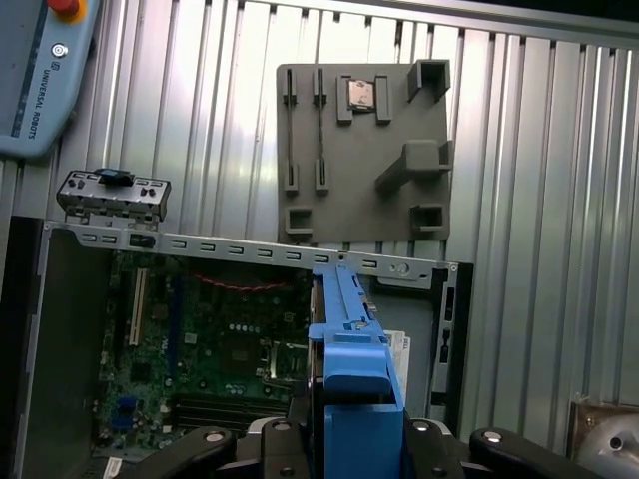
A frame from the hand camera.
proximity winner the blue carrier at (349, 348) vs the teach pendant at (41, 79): the blue carrier
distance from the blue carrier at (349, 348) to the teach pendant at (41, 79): 50 centimeters
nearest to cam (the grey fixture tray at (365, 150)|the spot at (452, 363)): the spot at (452, 363)
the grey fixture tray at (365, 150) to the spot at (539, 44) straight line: 27 centimeters
